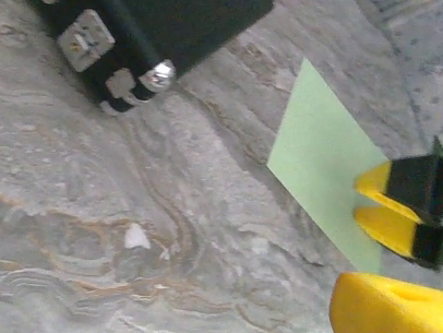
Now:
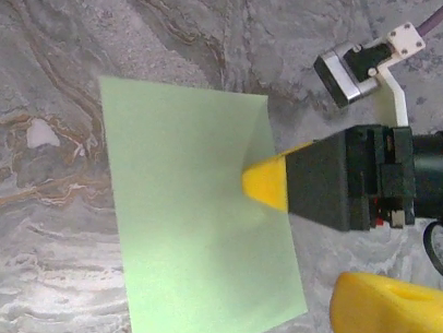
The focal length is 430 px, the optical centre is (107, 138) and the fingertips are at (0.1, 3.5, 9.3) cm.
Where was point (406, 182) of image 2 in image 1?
out of view
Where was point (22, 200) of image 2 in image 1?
[117, 293]
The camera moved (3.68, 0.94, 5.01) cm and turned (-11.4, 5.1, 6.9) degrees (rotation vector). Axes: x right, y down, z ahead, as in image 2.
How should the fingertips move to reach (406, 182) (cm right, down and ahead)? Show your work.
Match in image 1: out of view, so can't triangulate
Depth by eye: about 24.8 cm
Right of the camera: about 17.5 cm
Down from the camera: about 2.6 cm
From the fingertips = (right, down, depth) - fingertips = (17.5, 2.6, 24.8) - (0.1, 3.5, 9.3) = (17.4, -0.9, 15.5) cm
Between the fingers? no
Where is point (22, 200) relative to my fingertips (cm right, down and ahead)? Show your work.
Match in image 1: (117, 293)
Lens distortion: small
Corrected for the turn = (117, 293) rotated by (11.4, -5.1, -6.9) degrees = (92, 202)
Disparity in x = 92 - 22 = 70 px
Pixels from centre = 92 - 107 = -15 px
Depth = (focal length * move right - pixels from centre * move ahead) / disparity = (430 * 3.68 - (-15) * 5.01) / 70 = (1582.4 - (-75.15)) / 70 = 1657.55 / 70 = 23.7 cm
Right of the camera = (x - centre x) * depth / focal length = (22 - 107) * 23.7 / 430 = -4.7 cm
Down from the camera = (y - centre y) * depth / focal length = (200 - 138) * 23.7 / 430 = 3.4 cm
From the fingertips = (right, down, depth) - fingertips = (-4.7, 3.4, 23.7) - (0.1, 3.5, 9.3) = (-4.8, -0.1, 14.4) cm
Between the fingers? no
